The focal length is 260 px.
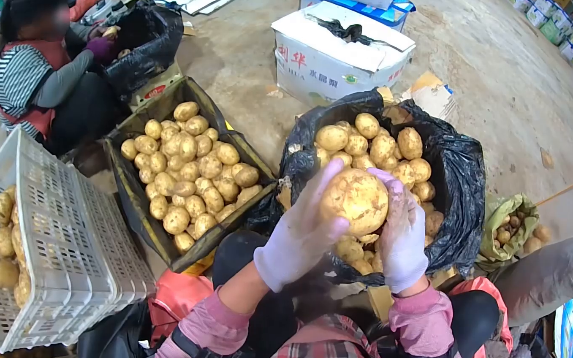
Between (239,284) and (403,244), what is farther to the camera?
(239,284)

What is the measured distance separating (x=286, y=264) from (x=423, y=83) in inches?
26.07

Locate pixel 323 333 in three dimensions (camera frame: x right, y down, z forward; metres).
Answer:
(0.059, 0.262, 0.384)

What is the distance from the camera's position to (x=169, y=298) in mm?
742

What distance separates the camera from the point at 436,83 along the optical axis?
2.068 feet

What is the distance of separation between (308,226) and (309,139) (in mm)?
374

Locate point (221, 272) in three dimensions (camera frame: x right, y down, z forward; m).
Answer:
(-0.100, 0.137, 0.360)

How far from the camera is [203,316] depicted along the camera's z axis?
0.286 meters

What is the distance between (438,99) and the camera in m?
0.623

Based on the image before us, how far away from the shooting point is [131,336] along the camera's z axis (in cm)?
51.9

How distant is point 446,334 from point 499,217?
0.625 meters

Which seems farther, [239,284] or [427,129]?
[427,129]

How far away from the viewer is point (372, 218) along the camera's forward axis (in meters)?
0.276

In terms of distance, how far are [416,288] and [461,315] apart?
0.640ft

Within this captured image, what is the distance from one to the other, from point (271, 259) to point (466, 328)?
14.97 inches

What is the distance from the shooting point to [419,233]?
27.3cm

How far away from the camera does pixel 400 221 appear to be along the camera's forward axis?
27.1 centimetres

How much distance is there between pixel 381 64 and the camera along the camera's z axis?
739 millimetres

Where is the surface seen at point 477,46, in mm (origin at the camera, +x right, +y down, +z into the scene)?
(1488, -1154, 1479)

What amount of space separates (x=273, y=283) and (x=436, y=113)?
0.626 metres
